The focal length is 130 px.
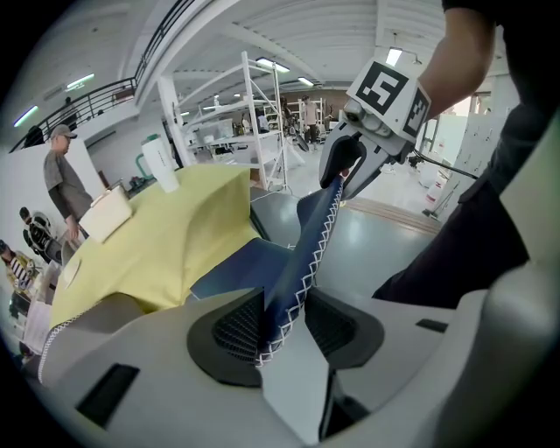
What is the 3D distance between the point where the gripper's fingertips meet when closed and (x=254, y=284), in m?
0.433

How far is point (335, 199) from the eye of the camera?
16.7cm

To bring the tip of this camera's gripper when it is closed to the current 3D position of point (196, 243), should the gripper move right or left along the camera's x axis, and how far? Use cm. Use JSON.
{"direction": "left", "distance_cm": 28.4}

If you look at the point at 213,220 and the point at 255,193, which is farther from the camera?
the point at 255,193

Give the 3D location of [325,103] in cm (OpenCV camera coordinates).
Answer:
(187.8, -504.4, 439.9)

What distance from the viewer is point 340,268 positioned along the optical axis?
3.238 ft

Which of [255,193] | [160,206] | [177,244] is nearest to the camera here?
[177,244]

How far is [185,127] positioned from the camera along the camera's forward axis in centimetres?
191.0

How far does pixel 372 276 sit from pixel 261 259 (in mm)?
933

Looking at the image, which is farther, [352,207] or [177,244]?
[352,207]

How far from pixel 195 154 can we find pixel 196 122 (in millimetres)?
790

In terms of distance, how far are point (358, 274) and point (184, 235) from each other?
114.7 cm

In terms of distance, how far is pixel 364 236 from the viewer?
1200 mm

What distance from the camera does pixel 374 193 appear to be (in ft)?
6.932

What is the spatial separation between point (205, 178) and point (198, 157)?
2.829 m

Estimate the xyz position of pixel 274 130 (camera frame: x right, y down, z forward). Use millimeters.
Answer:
(-112, -1300, 1682)

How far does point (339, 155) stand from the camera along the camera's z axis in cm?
20.0

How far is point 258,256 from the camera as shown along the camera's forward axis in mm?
559

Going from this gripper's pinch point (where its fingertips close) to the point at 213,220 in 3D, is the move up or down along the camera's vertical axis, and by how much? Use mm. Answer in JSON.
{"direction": "up", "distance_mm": 54}

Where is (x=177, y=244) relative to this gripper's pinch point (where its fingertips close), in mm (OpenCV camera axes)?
(-309, 14, 209)

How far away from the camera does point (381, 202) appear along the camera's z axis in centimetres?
172.5

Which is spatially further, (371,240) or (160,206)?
(371,240)

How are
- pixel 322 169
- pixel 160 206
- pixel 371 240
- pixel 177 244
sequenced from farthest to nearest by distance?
pixel 371 240
pixel 160 206
pixel 177 244
pixel 322 169

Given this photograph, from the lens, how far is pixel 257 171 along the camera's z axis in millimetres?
2251

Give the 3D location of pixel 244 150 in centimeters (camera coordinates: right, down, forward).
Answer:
(-50.3, -95.5, 161.3)

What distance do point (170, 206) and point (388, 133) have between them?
564mm

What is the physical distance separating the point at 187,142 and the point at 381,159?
11.078 ft
